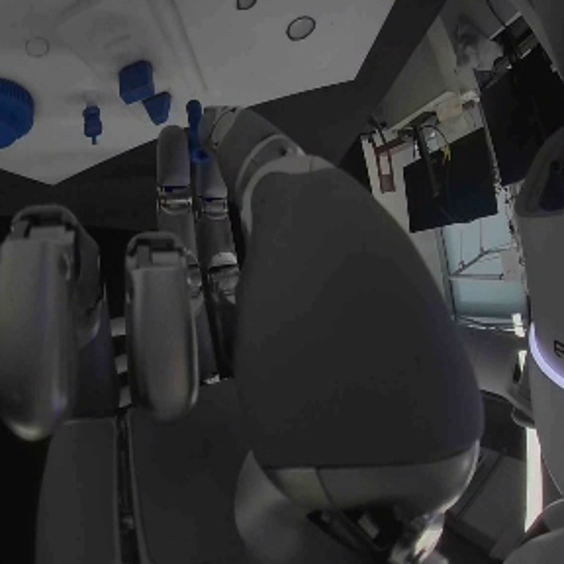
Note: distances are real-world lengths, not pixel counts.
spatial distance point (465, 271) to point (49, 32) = 4.009m.
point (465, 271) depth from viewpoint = 3.122m.
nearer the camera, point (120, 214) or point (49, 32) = Point (49, 32).
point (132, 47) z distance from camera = 0.115m.
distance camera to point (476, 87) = 0.937m.
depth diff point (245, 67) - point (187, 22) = 0.062m.
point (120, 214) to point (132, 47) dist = 0.399m.
